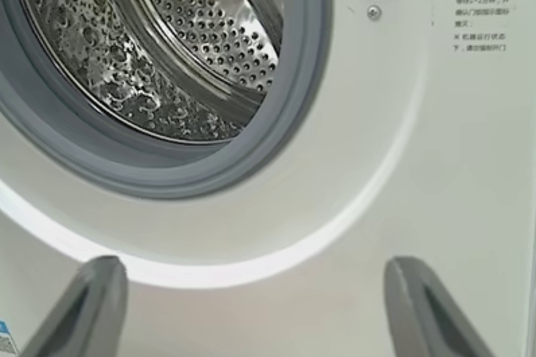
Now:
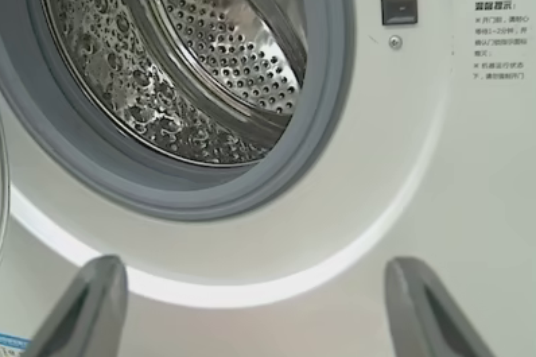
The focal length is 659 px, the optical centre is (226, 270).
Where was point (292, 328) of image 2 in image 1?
[269, 309]
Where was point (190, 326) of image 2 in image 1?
[166, 307]
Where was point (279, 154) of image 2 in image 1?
[255, 129]
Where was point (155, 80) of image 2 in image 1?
[133, 56]
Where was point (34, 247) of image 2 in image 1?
[2, 223]
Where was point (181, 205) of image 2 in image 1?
[155, 182]
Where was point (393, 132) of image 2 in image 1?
[372, 107]
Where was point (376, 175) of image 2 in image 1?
[354, 152]
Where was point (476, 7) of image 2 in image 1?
out of view
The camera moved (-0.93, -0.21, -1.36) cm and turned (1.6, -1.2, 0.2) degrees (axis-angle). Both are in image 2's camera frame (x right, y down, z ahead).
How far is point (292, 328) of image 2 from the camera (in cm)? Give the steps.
Same point in image 1: (269, 309)
Lens distortion: small
With the camera's turn undone = (269, 309) rotated by (-1.6, 1.2, -0.2) degrees = (283, 327)
Disparity in x = 283 - 292 = -9 px, too small to triangulate
Depth ≈ 57.9 cm
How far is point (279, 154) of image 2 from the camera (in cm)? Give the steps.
Same point in image 1: (255, 129)
Lens distortion: small
With the camera's turn undone = (255, 129) rotated by (-1.6, 1.2, -0.2) degrees = (268, 148)
Disparity in x = 268 - 279 = -11 px
Pixels from centre = 268 - 226 = 42 px
Depth = (focal length · move right - pixels from centre · move ahead) / disparity = (659 · (-0.93) - 42 · (-1.36)) / (-11) = (-612.87 - (-57.12)) / (-11) = -555.75 / (-11) = 50.5 cm
